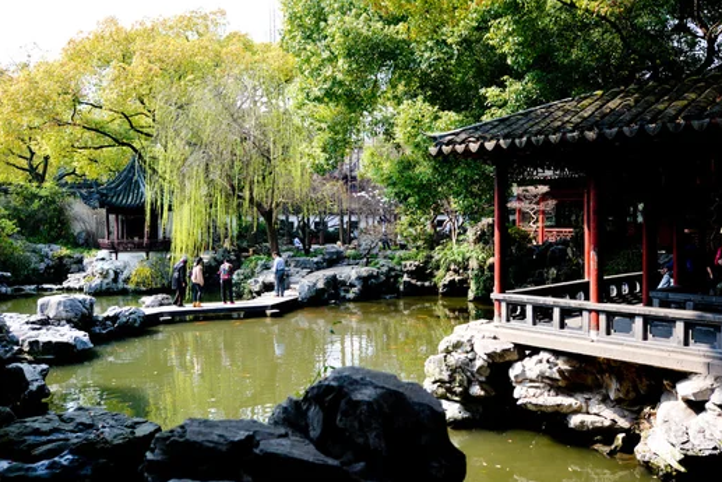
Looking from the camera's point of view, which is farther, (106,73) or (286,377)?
(106,73)

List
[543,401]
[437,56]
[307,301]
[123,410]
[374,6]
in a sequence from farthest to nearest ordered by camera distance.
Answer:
[307,301] → [437,56] → [374,6] → [123,410] → [543,401]

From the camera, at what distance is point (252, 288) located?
61.2 feet

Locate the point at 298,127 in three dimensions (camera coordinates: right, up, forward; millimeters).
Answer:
(-1942, 3503, 18556)

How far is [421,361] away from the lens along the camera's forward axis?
1048 cm

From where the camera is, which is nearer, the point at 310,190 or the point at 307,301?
the point at 307,301

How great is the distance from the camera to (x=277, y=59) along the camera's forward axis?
1985 cm

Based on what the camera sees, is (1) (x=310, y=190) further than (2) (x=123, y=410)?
Yes

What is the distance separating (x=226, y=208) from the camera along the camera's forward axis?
1958 cm

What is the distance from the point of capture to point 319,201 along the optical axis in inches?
962

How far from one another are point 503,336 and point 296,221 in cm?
2911

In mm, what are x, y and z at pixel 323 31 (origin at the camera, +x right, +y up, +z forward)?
(-897, 5002, 14297)

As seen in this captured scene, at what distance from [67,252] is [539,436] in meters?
22.5

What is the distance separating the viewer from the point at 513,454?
6.15 m

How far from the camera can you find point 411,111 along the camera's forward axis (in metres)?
12.0

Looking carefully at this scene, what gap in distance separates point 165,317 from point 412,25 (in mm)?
8980

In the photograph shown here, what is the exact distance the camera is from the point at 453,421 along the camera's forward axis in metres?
6.88

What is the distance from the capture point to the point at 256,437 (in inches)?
122

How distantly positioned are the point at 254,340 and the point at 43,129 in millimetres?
15474

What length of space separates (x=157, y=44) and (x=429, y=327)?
50.0 ft

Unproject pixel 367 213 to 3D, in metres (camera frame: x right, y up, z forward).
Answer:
(0.35, 1.37, 29.37)

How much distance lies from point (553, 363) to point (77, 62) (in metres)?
23.0

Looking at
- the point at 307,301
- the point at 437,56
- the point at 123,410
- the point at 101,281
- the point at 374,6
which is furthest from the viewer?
the point at 101,281
